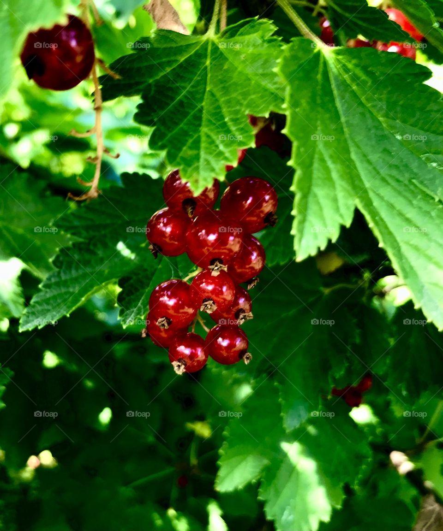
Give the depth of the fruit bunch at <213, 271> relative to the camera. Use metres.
About 0.128 metres
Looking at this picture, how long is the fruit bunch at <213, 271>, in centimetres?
About 3.5 centimetres
